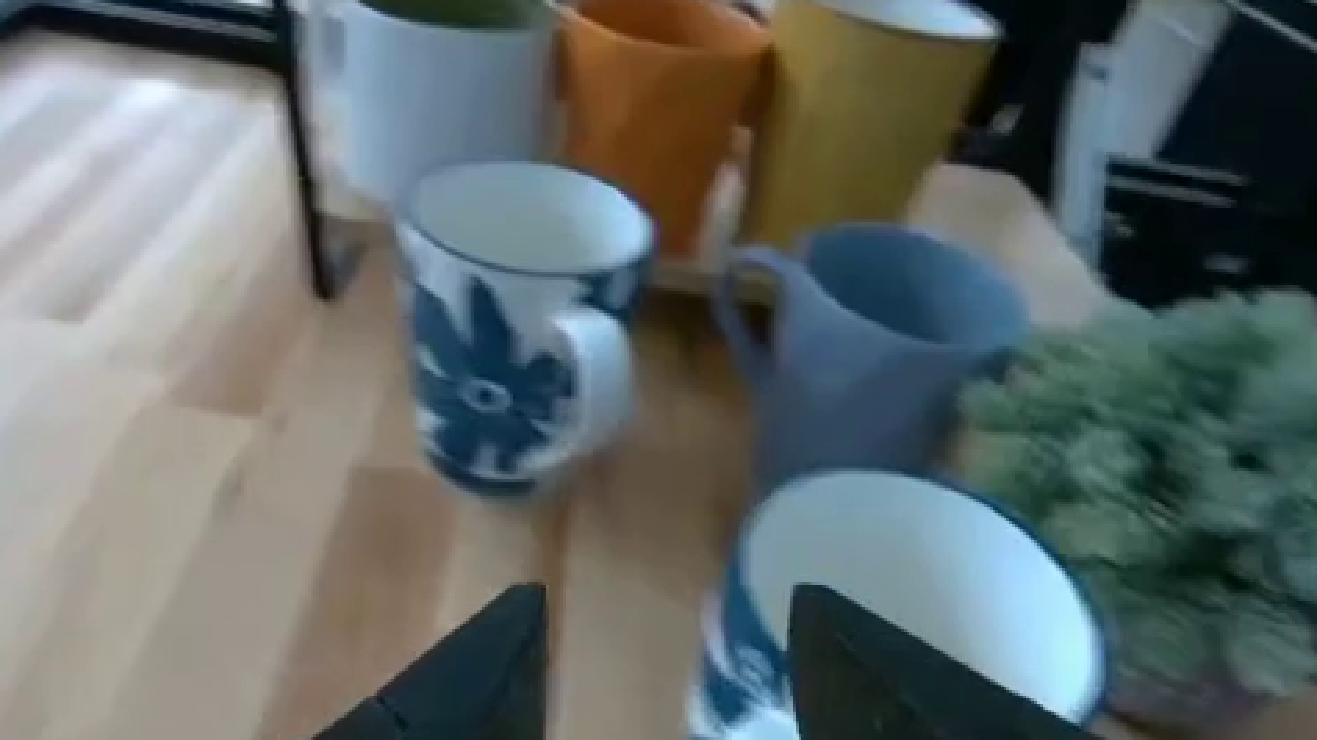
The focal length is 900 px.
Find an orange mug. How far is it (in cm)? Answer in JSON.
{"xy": [677, 76], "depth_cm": 35.9}
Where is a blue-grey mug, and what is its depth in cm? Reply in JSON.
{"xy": [830, 367], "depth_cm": 32.5}
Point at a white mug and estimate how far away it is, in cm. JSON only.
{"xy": [885, 536], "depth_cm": 22.3}
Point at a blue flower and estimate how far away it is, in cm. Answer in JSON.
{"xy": [492, 392], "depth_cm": 30.5}
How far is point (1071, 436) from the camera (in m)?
0.276
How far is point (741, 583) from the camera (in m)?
0.197
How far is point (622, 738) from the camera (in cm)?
28.3
